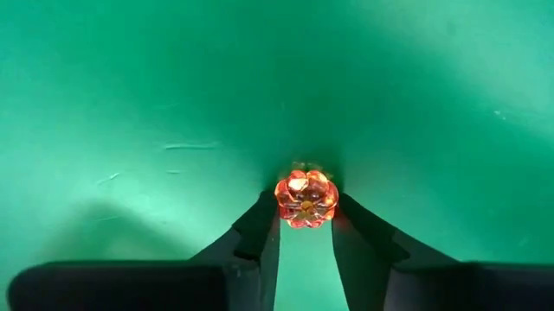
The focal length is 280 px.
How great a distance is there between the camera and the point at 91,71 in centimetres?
8.8

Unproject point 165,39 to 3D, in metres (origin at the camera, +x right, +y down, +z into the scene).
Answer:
(-0.034, -0.035, 0.084)

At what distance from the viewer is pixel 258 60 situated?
0.084m

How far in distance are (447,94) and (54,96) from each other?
5.02 inches

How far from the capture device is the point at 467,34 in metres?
0.077

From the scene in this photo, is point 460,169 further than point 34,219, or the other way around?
point 34,219

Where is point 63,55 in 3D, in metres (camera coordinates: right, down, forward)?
(-0.067, -0.032, 0.086)

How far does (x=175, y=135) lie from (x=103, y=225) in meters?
0.061

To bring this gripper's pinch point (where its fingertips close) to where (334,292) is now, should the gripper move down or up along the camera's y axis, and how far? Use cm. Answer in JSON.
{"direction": "down", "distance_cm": 4.8}

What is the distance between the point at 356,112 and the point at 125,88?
0.248 ft

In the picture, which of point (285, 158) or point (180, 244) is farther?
point (180, 244)

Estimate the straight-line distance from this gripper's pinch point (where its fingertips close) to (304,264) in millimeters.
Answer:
36

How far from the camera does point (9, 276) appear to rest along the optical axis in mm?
144

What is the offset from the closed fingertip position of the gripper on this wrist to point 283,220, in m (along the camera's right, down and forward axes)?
(-0.009, 0.008, 0.006)

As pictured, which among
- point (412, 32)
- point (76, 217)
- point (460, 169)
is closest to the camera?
point (412, 32)

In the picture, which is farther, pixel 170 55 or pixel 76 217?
pixel 76 217

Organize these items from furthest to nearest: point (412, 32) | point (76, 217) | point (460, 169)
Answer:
1. point (76, 217)
2. point (460, 169)
3. point (412, 32)

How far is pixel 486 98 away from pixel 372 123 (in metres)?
0.034

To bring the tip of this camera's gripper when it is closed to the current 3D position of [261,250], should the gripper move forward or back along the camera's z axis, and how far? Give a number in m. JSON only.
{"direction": "back", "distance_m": 0.045}

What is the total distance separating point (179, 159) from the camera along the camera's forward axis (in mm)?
104

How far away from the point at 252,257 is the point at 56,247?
12.4 cm

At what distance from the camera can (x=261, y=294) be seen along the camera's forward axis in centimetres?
6.6

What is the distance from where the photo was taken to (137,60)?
87 millimetres

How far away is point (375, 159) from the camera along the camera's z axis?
3.91 inches

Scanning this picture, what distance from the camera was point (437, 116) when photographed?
0.090 metres

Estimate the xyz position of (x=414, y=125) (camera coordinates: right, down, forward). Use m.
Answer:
(0.044, -0.010, 0.092)

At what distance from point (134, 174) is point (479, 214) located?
13.5 cm
